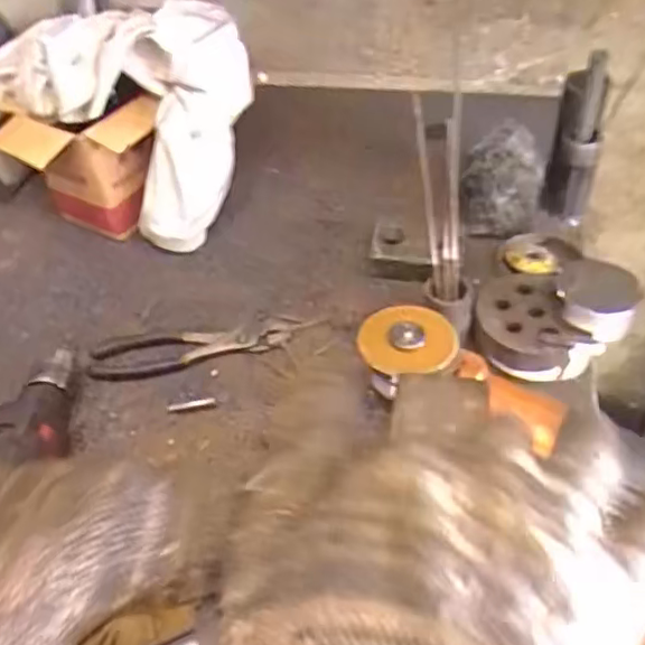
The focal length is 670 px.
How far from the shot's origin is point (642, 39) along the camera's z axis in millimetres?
867

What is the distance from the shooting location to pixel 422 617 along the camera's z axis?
6.81 inches

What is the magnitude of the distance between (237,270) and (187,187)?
0.337ft

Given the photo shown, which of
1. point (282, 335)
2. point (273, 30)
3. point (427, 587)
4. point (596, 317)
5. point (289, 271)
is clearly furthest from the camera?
point (273, 30)

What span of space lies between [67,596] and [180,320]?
0.505 meters

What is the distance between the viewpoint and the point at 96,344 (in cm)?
67.1

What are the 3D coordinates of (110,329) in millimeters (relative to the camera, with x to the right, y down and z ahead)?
(-219, 8, 689)

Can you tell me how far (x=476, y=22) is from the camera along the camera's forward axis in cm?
86.4

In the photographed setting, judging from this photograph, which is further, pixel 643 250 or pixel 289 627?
pixel 643 250

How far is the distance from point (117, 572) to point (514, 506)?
120 millimetres

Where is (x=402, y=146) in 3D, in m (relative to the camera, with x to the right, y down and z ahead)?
(0.102, -0.224, 0.849)

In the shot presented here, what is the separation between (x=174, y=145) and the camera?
68.1 centimetres

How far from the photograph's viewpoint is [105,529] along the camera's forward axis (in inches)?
7.85

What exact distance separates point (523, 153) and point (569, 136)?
0.062 meters

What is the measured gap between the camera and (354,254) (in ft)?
2.410

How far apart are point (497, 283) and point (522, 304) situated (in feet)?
0.165

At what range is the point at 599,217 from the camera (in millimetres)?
1025

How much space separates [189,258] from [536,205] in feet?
1.278

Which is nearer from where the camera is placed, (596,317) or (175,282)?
(596,317)

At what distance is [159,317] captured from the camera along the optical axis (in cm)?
69.3

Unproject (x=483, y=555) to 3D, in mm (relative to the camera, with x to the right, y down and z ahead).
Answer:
(45, 66, 188)

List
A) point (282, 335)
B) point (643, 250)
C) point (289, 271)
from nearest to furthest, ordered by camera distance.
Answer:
point (282, 335), point (289, 271), point (643, 250)

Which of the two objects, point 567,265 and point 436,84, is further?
point 436,84
